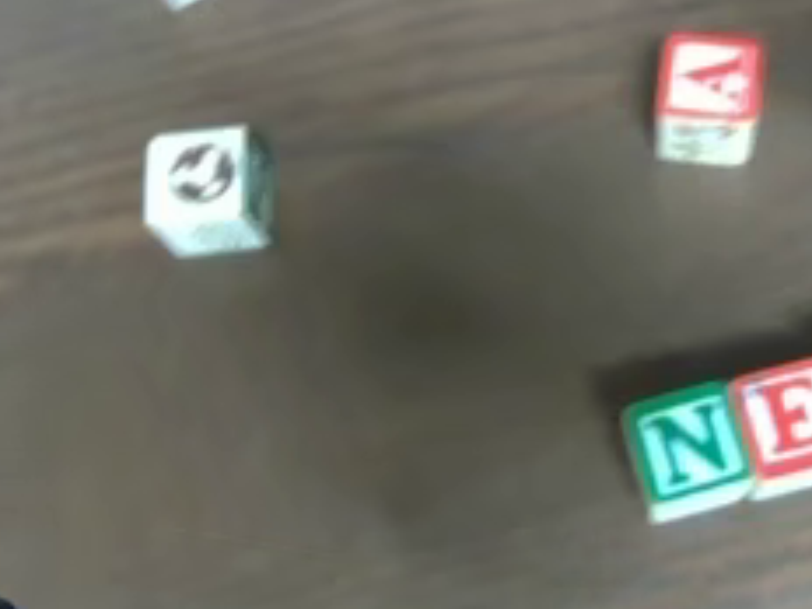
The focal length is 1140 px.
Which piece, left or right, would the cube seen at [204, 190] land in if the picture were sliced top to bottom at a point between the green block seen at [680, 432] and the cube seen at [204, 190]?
Left
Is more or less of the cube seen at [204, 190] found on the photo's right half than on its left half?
Less
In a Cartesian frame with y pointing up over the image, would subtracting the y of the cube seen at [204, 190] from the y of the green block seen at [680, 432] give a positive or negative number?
Negative
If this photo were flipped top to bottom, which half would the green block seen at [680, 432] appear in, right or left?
Right
